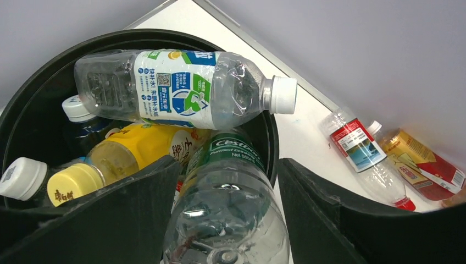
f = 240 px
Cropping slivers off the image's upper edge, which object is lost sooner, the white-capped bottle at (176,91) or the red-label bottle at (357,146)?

the white-capped bottle

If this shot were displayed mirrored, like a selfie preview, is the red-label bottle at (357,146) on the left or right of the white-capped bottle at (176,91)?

left

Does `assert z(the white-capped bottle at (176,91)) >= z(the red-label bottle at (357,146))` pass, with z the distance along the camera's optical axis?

no

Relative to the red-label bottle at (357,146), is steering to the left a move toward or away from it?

away from

